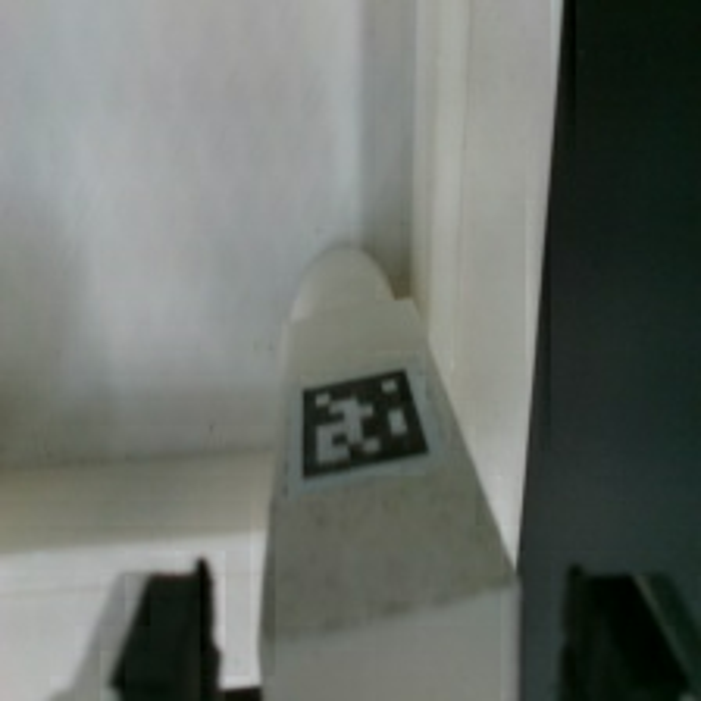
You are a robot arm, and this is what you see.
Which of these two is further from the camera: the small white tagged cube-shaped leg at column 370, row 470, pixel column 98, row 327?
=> Probably pixel column 98, row 327.
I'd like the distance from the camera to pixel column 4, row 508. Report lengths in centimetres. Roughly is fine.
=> It's about 13 cm away.
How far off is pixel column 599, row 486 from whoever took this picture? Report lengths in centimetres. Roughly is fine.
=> I'd estimate 17 cm.
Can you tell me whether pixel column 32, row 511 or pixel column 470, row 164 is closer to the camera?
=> Pixel column 470, row 164 is nearer the lens.
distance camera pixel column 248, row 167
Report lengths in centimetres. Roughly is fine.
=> Its depth is about 13 cm.
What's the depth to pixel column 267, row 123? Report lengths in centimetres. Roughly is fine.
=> 13 cm, roughly.
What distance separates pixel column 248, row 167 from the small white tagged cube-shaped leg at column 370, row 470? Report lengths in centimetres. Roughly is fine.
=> About 7 cm, straight-line.
